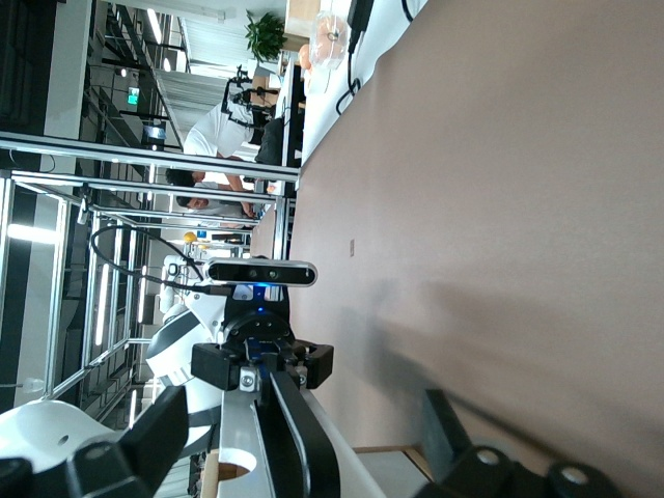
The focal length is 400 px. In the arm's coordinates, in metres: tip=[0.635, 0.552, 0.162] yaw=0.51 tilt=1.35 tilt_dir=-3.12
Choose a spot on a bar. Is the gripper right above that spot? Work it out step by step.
Bar: pixel (296, 425)
Going straight down, the gripper lands at: (623, 391)
Error right in the picture ≈ -0.046 m
Error up in the picture ≈ -0.013 m
Picture right, in the arm's axes = (cos(yaw), sin(yaw)) = (cos(0.51), sin(0.51)) = (0.873, 0.488)
Picture up, in the arm's axes = (-sin(yaw), cos(yaw)) = (-0.488, 0.873)
Move = error right · picture right + error up · picture up = -0.046 · (0.873, 0.488) + (-0.013) · (-0.488, 0.873) = (-0.034, -0.034) m
Goal = tip + move = (0.635, 0.552) + (-0.034, -0.034) = (0.601, 0.518) m
Length of the move = √((-0.034)² + (-0.034)²) = 0.048 m
Lined up (within 0.02 m)? 0.048 ≥ 0.02, so no
